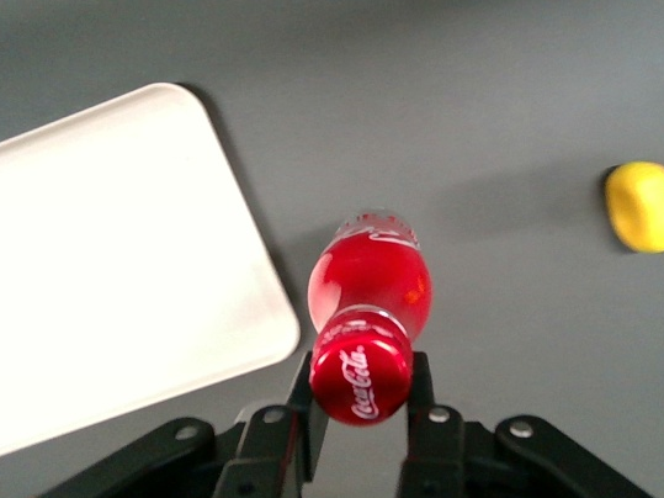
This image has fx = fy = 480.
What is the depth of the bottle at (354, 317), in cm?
18.5
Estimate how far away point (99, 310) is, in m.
0.430
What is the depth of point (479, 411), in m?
0.467
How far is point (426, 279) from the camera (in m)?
0.195
